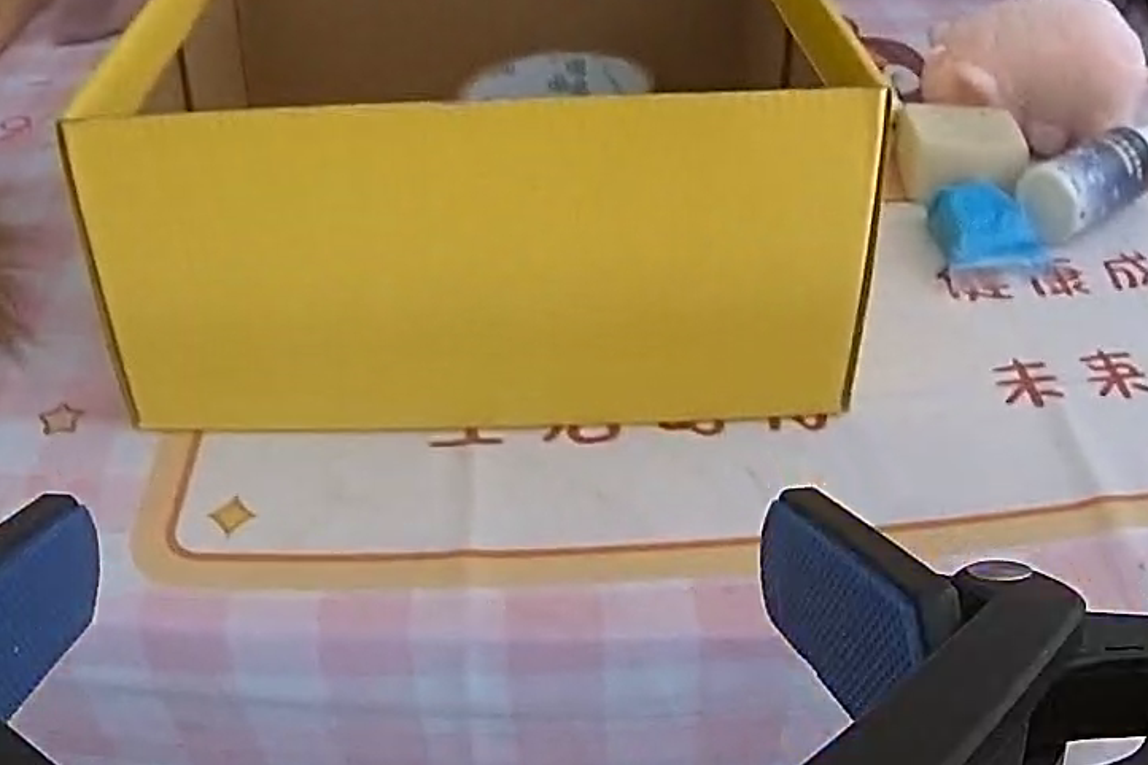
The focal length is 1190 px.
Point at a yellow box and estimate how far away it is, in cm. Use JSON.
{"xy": [318, 239], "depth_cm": 34.9}
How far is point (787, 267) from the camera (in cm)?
34.6
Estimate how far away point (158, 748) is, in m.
0.32
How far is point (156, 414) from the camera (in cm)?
39.1
